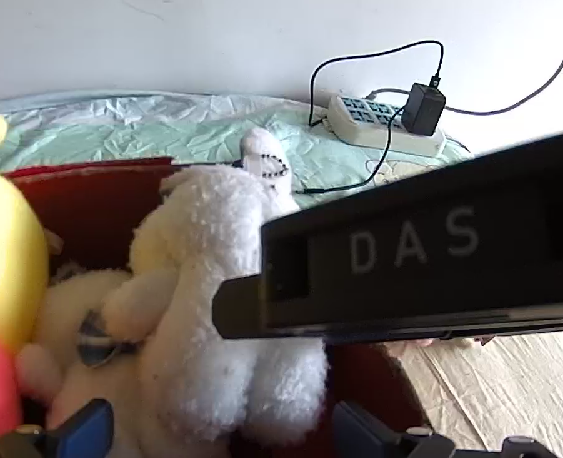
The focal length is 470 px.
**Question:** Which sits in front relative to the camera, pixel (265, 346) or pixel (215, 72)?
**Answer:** In the depth comparison of pixel (265, 346) and pixel (215, 72), the closer one is pixel (265, 346).

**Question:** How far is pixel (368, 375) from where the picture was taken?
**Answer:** Measured from the camera, pixel (368, 375) is 17.6cm away.

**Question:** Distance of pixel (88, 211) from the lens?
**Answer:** The z-distance from the camera to pixel (88, 211) is 23.3cm.

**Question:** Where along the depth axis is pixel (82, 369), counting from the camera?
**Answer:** In camera coordinates, pixel (82, 369) has a depth of 15.7cm.

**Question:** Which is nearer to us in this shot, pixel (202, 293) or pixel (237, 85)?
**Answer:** Looking at pixel (202, 293) and pixel (237, 85), the camera sits closer to pixel (202, 293).

